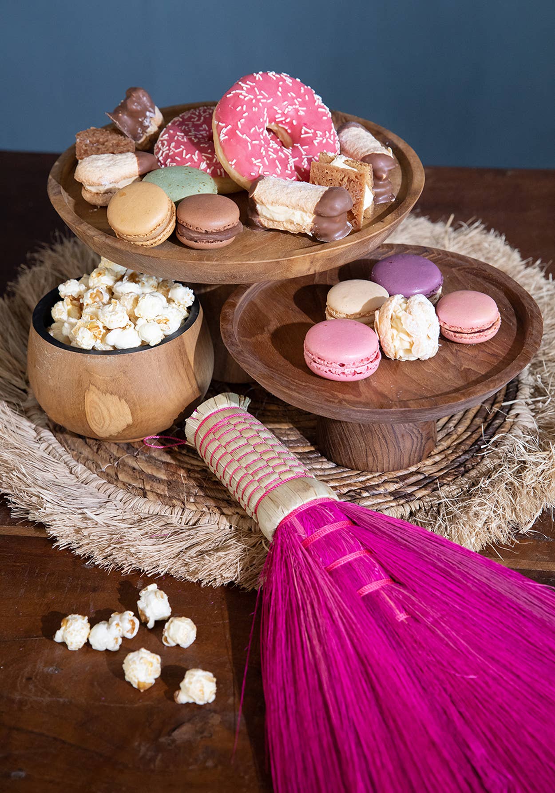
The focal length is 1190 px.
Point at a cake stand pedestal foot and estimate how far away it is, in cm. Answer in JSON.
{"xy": [375, 443], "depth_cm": 83.5}
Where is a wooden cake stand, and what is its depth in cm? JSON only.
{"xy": [245, 248], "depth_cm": 81.0}
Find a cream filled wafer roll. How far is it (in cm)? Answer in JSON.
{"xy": [299, 208], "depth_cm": 80.4}
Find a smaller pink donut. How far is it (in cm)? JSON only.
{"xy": [192, 146], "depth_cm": 88.2}
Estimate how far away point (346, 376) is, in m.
0.785
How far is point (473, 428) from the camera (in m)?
0.885
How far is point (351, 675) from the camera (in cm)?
69.8
